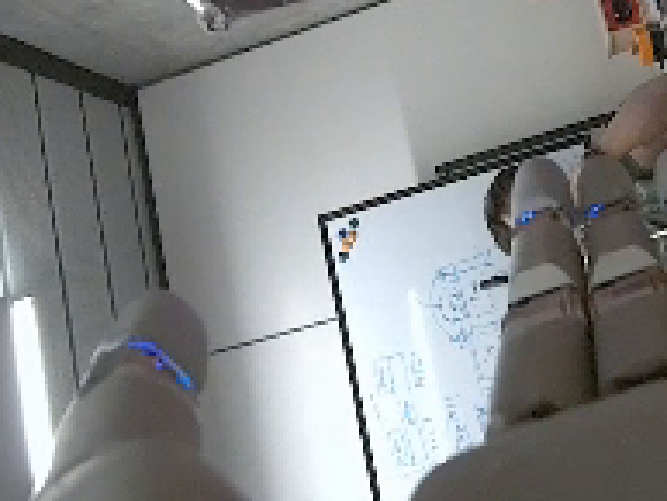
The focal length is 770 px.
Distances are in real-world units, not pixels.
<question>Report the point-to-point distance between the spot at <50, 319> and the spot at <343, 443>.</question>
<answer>Around 0.95 m, point to point.</answer>
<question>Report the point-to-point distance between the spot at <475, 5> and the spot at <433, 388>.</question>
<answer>Around 1.25 m, point to point.</answer>
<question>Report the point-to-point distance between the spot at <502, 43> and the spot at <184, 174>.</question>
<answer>Around 1.21 m, point to point.</answer>
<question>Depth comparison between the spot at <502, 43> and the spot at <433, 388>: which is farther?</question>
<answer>The spot at <502, 43> is further.</answer>
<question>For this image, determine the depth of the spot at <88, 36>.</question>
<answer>2.46 m from the camera.</answer>
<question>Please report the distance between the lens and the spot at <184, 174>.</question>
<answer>I'd estimate 2.84 m.</answer>
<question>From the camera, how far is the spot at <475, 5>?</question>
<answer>The camera is 2.50 m from the spot at <475, 5>.</answer>
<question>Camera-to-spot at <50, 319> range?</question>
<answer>Depth: 2.30 m.</answer>
